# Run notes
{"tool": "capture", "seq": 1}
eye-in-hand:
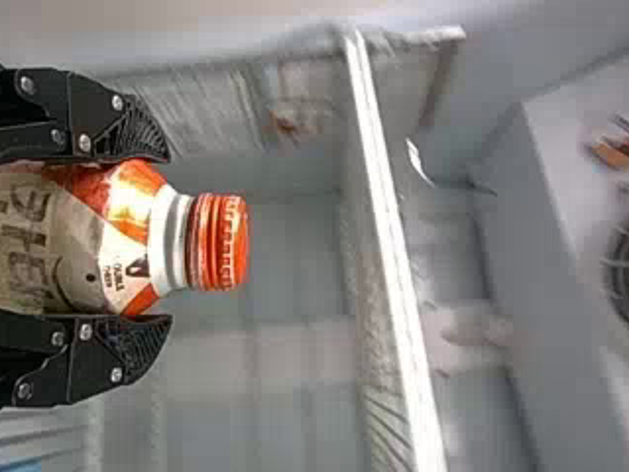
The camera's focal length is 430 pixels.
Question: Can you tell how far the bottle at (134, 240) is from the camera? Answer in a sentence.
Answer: Looking through the camera, the bottle at (134, 240) is about 14.9 cm away.

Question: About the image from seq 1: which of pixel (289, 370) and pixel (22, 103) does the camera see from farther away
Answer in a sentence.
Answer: Between pixel (289, 370) and pixel (22, 103), the more distant from the lens is pixel (289, 370).

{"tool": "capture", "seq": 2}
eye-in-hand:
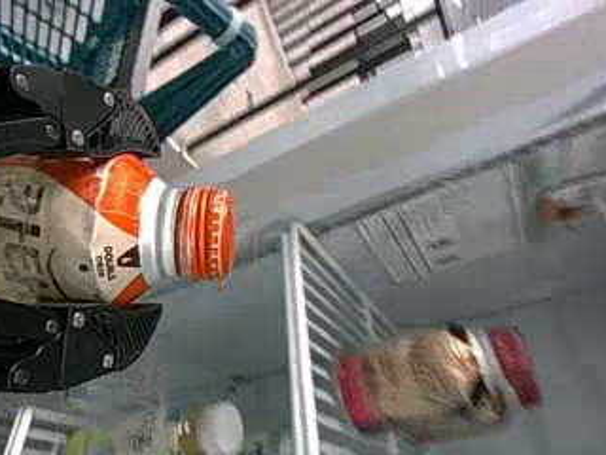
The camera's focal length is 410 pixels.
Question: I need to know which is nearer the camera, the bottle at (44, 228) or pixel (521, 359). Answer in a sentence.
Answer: Between pixel (521, 359) and the bottle at (44, 228), the nearer to the camera turns out to be the bottle at (44, 228).

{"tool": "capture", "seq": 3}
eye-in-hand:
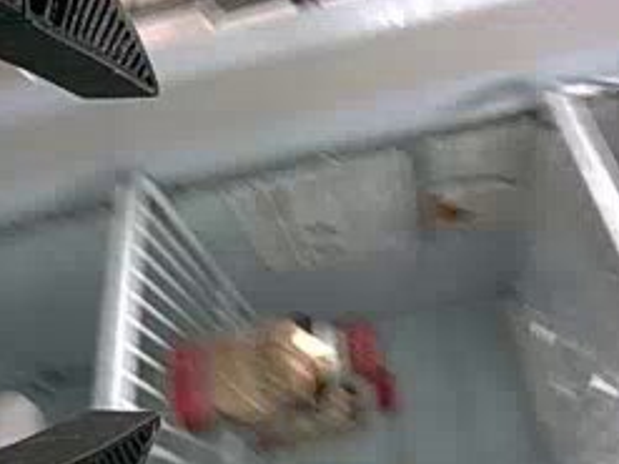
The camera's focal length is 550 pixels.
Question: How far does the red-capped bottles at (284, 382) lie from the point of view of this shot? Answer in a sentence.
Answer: The depth of the red-capped bottles at (284, 382) is 32.6 cm.

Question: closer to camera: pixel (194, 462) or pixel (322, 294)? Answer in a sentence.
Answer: When pixel (194, 462) and pixel (322, 294) are compared by distance to the camera, the closer is pixel (194, 462).

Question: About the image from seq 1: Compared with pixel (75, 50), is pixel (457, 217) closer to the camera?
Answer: no

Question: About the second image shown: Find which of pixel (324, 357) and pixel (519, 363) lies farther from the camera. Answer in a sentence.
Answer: Looking at pixel (324, 357) and pixel (519, 363), the one further back is pixel (324, 357).

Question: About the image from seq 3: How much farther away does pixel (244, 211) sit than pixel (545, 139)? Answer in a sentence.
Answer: From the viewpoint, pixel (244, 211) is farther than pixel (545, 139) by approximately 6.9 cm.

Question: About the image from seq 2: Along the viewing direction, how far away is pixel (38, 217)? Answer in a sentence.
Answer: Relative to the camera, pixel (38, 217) sits at a depth of 14.1 cm.

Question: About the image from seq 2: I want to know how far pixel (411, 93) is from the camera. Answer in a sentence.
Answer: The distance between the lens and pixel (411, 93) is 27.9 cm.

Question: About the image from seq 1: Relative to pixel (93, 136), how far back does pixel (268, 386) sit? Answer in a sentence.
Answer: Along the viewing axis, pixel (268, 386) lies beyond pixel (93, 136) by 44.1 cm.

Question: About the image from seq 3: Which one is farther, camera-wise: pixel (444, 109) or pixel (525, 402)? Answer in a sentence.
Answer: Of pixel (444, 109) and pixel (525, 402), the more distant from the viewpoint is pixel (525, 402).

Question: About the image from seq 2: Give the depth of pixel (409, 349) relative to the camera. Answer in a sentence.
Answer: The camera depth at pixel (409, 349) is 28.4 cm.

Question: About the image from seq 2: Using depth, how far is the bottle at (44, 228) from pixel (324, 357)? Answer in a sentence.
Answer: The straight-line distance between the bottle at (44, 228) and pixel (324, 357) is 23.6 cm.

